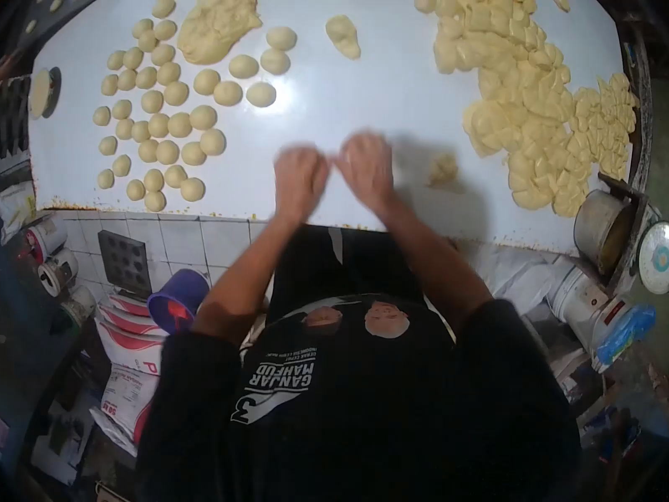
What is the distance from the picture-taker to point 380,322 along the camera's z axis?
31.2 cm

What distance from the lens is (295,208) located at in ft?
1.397

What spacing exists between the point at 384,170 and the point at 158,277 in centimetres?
174.7

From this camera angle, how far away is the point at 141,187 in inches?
17.20

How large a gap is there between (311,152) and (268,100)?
0.405 ft

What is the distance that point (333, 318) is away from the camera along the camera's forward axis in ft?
1.097

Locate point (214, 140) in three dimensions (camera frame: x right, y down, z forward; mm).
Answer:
(-219, -203, 402)

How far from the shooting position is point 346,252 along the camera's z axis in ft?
3.481

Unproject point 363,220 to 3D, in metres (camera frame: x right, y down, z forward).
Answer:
(0.058, -0.060, 0.512)

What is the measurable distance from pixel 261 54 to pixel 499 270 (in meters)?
1.011

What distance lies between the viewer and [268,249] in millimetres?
406

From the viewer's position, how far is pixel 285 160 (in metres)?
0.409

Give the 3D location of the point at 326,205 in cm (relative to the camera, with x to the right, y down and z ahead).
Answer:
(-1.6, -8.8, 49.2)

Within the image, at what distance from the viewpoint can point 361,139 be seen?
39.8 cm

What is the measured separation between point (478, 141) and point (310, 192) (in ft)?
1.116

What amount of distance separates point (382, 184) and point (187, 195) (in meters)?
0.369

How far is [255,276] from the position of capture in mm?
384

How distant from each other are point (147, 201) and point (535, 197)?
0.869 m
